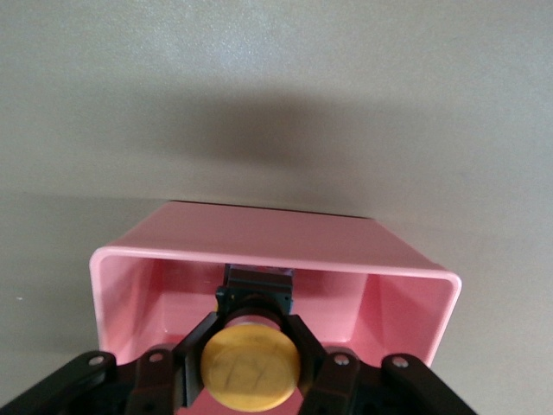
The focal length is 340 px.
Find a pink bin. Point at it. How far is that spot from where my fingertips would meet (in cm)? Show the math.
Where the fingertips would meet: at (256, 330), depth: about 16.4 cm
Pink bin: at (371, 297), depth: about 20.3 cm
Forward = object depth - fingertip depth = 20.3 - 16.4 = 3.9 cm
Right of the fingertips: about 6.8 cm
Down from the fingertips: about -0.5 cm
Distance = sqrt(forward^2 + right^2 + down^2) = sqrt(3.9^2 + 6.8^2 + (-0.5)^2) = 7.9 cm
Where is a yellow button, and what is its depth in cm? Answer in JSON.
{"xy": [251, 360], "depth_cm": 12.2}
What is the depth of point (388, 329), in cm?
18.3
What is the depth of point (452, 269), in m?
0.216
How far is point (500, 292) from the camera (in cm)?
22.6
